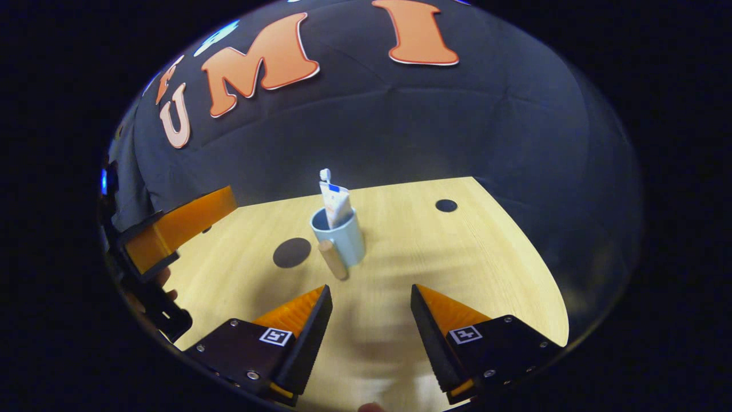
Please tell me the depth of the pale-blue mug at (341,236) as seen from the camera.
~10.6 in.

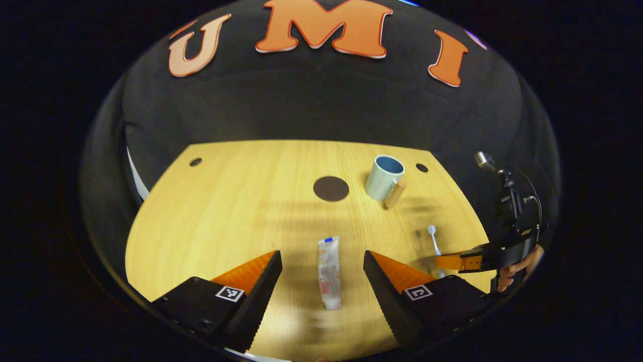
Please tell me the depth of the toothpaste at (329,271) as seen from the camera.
~8.8 in.

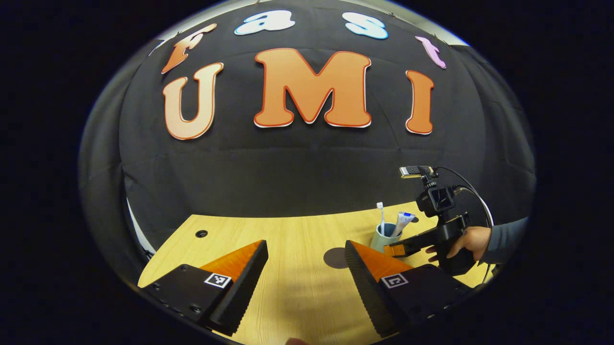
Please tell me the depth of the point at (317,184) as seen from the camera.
~22.4 in.

